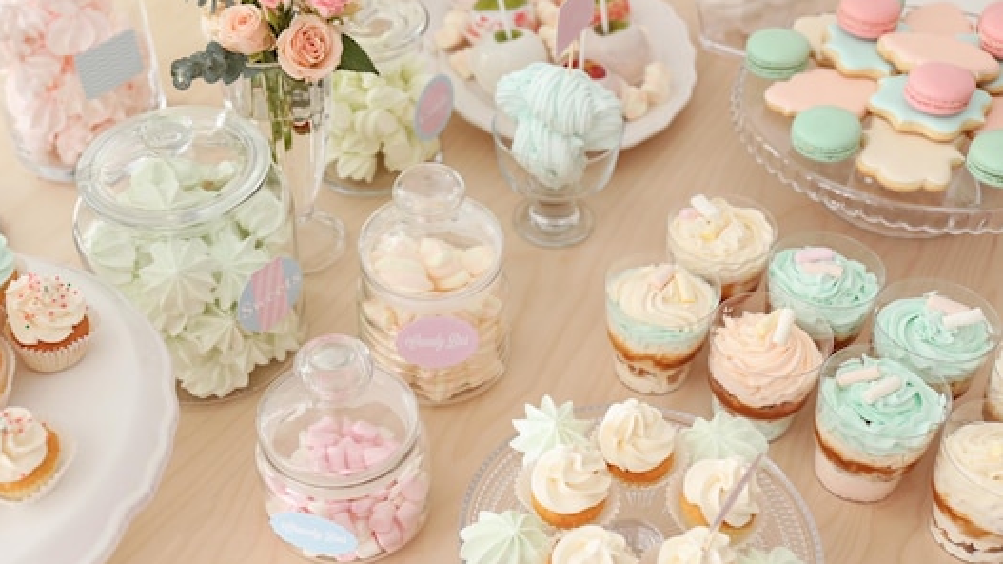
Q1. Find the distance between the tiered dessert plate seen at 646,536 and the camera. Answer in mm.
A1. 1145 mm

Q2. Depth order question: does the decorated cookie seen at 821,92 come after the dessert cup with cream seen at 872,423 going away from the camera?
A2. yep

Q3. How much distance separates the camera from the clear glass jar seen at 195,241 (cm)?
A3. 117.5 cm

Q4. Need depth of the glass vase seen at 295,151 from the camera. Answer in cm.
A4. 129.4 cm

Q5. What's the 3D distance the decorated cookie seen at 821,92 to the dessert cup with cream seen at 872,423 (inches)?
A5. 11.5 in

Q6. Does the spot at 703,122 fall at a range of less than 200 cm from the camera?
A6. yep

